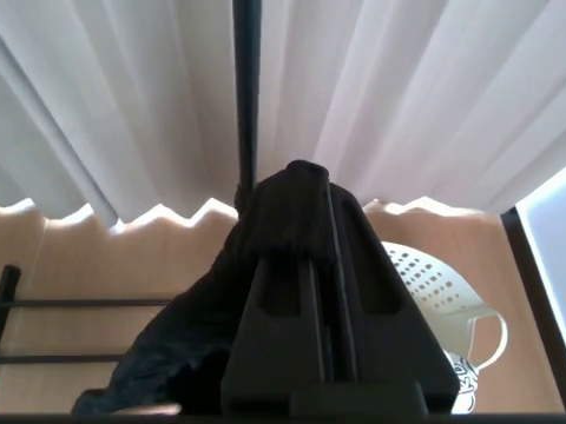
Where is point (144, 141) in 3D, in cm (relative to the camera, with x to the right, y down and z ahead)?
(-36.7, -18.7, 101.9)

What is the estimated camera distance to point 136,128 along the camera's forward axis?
0.972 meters

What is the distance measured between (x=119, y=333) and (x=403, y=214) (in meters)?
1.071

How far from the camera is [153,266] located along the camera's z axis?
1.284m

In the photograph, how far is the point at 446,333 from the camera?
1.050 meters

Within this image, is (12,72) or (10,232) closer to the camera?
(12,72)

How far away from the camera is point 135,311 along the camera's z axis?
1208 mm

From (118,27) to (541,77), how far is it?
0.899m

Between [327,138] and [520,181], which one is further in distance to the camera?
[520,181]

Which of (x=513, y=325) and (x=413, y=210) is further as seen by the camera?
(x=413, y=210)

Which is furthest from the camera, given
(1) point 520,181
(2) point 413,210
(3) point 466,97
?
(2) point 413,210

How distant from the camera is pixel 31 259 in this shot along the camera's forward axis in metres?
1.259

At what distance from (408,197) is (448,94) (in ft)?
1.699

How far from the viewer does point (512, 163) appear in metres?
1.173

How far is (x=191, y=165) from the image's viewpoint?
3.759ft

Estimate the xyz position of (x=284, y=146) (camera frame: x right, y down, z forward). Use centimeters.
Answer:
(0.6, -18.6, 108.8)

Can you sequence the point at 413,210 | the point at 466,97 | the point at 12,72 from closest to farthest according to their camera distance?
the point at 12,72
the point at 466,97
the point at 413,210

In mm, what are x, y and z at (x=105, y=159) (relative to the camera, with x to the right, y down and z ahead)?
(-477, -142, 1035)

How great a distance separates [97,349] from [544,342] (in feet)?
4.715

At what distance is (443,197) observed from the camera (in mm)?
1369

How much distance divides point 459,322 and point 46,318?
1.203 meters

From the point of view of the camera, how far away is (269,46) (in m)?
0.768

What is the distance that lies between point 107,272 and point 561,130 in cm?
141.6
